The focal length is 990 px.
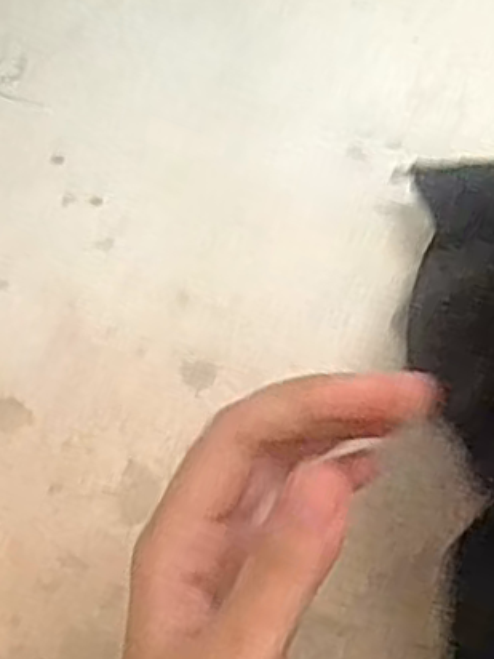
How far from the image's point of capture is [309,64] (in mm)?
792

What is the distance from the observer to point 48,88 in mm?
772

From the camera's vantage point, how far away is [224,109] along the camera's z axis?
74.0 centimetres

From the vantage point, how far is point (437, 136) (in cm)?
72.9

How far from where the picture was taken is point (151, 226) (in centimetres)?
64.7

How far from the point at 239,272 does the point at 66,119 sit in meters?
0.213

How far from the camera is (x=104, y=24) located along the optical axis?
2.739 feet

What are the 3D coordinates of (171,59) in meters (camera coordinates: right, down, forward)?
(-0.061, -0.212, 0.792)

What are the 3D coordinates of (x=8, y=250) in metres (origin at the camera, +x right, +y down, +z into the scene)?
(-0.155, -0.051, 0.635)

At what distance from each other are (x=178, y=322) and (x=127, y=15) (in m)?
0.368

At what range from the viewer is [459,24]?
0.838m

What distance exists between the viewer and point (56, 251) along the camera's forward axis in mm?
632

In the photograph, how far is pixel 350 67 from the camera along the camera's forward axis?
2.585ft

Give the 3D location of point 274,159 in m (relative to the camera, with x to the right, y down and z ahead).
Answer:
(0.018, -0.118, 0.699)
